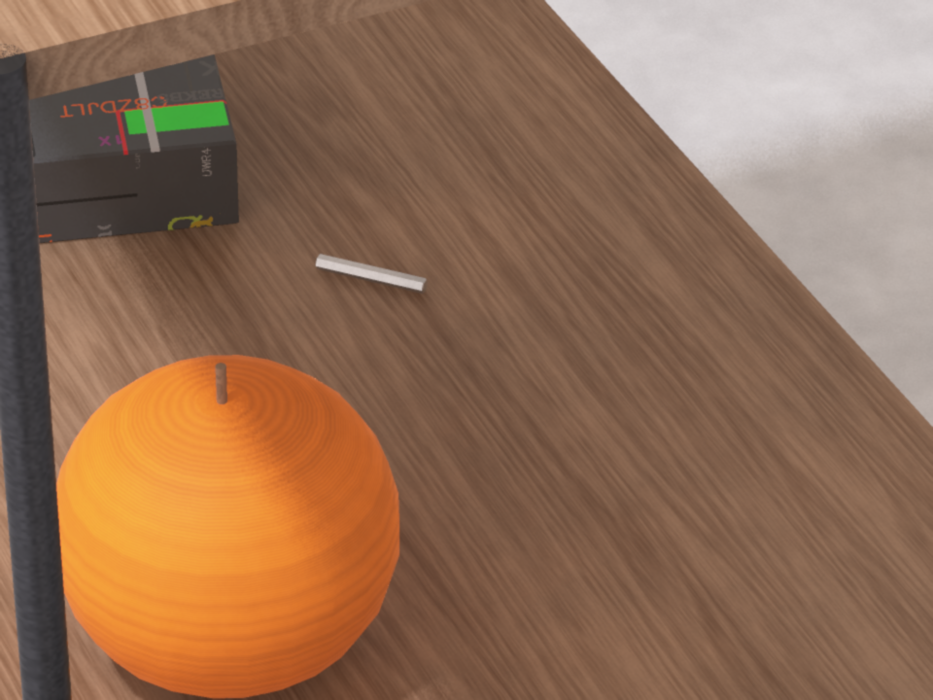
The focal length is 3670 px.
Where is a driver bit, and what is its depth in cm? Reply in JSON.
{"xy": [371, 273], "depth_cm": 99.8}
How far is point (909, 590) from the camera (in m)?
0.904
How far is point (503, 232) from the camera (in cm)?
101.9
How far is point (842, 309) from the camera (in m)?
1.463
